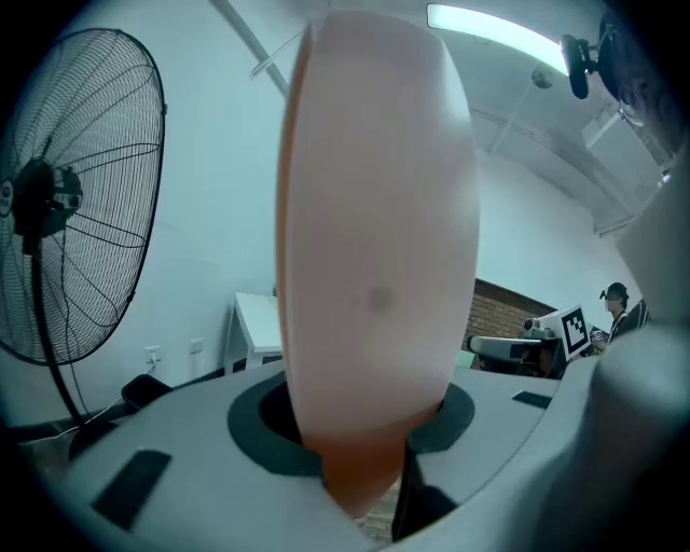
Which is nearer to the camera, would you say: the table at (253, 322) or the folder at (377, 249)? Answer: the folder
distance from camera to the spot at pixel (360, 263)? Answer: 3.1 centimeters
What's the spatial distance between the spot at pixel (208, 294) and the folder at (377, 249)? Answer: 111.6 centimeters
Could you estimate how far the spot at pixel (390, 367) is from the camera? Answer: 3.6 centimeters
Camera distance of the spot at pixel (267, 173)? Answer: 90.8 centimeters
Tell me how far into the scene the spot at pixel (240, 309) sits, measured from the camera. Answer: 69.7 centimeters
How far is the table at (253, 322) to the spot at pixel (240, 309)? Answer: 13.4 centimeters
